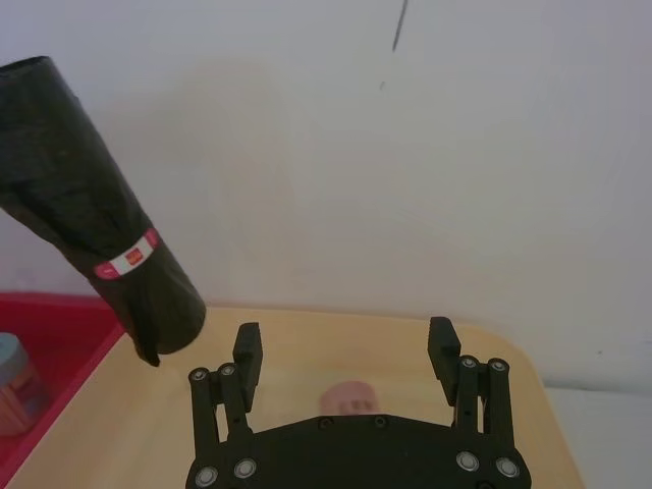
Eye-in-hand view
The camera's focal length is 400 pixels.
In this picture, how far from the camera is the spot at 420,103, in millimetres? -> Somewhere near 270 millimetres.
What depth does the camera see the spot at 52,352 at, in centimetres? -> I'd estimate 40.9 centimetres.
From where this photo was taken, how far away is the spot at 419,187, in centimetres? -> Somewhere near 30.2 centimetres.
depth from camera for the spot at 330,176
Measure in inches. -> 12.0 inches or so.
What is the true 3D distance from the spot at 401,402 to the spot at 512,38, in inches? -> About 11.2 inches, straight-line.
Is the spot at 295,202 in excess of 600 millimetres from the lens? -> No.
